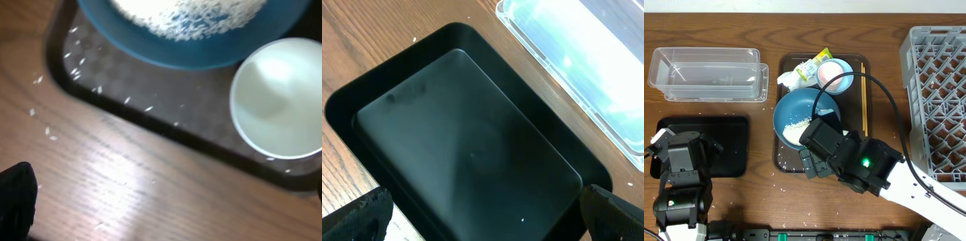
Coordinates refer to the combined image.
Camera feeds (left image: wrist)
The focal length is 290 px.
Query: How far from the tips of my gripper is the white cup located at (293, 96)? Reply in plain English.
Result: Measured at the fingertips, my distance to the white cup located at (293, 96) is 7.7 inches.
